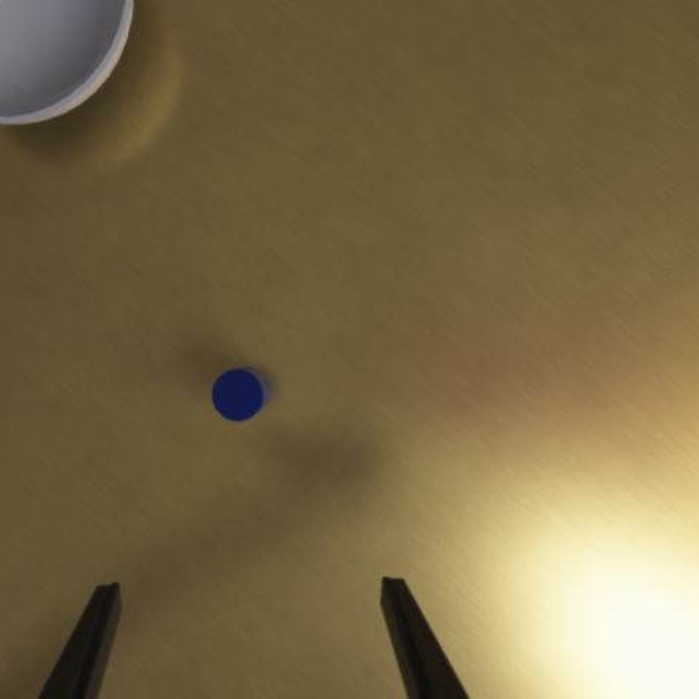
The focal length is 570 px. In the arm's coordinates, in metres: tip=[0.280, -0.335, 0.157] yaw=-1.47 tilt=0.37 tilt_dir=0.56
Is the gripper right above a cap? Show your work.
Cap: pixel (241, 393)
Spot straight below the gripper: (295, 480)
Gap right in the image ≈ -0.022 m
Gap up in the image ≈ 0.046 m
Image right, in the arm's axes = (cos(yaw), sin(yaw)) = (cos(-1.47), sin(-1.47)) = (0.101, -0.995)
Image up, in the arm's axes = (-sin(yaw), cos(yaw)) = (0.995, 0.101)
Move = gap right × image right + gap up × image up = -0.022 × (0.101, -0.995) + 0.046 × (0.995, 0.101) = (0.044, 0.027) m
Goal = tip + move = (0.280, -0.335) + (0.044, 0.027) = (0.324, -0.308) m
Distance to move = √(0.044² + 0.027²) = 0.052 m
Lined up (within 0.02 m)? 0.052 ≥ 0.02, so no
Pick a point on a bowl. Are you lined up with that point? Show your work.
Bowl: pixel (12, 53)
Spot straight below the gripper: (295, 480)
Gap right in the image ≈ -0.148 m
Gap up in the image ≈ 0.226 m
Image right, in the arm's axes = (cos(yaw), sin(yaw)) = (cos(-1.47), sin(-1.47)) = (0.101, -0.995)
Image up, in the arm's axes = (-sin(yaw), cos(yaw)) = (0.995, 0.101)
Move = gap right × image right + gap up × image up = -0.148 × (0.101, -0.995) + 0.226 × (0.995, 0.101) = (0.210, 0.170) m
Goal = tip + move = (0.280, -0.335) + (0.210, 0.170) = (0.490, -0.165) m
Distance to move = √(0.210² + 0.170²) = 0.270 m
Lined up (within 0.02 m)? 0.270 ≥ 0.02, so no
